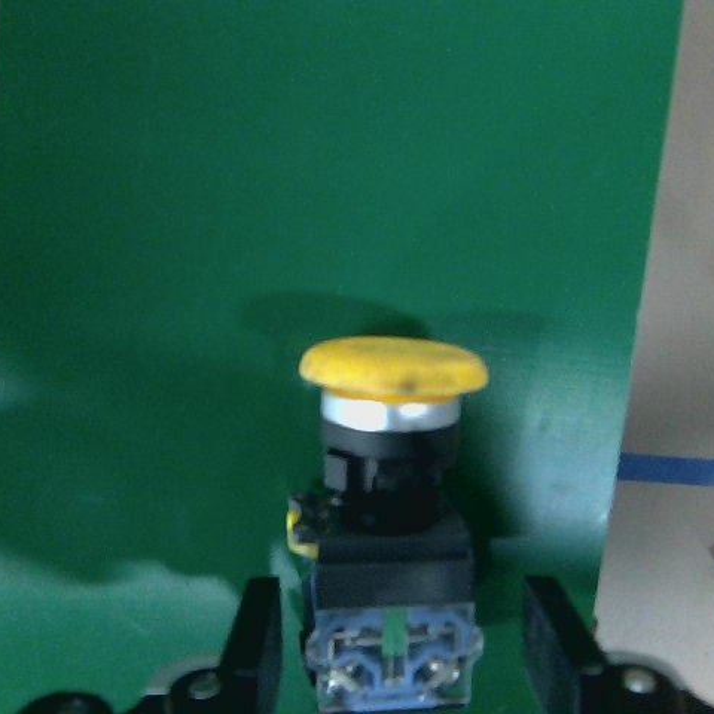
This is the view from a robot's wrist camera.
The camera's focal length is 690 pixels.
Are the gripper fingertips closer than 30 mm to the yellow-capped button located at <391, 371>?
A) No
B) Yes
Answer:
A
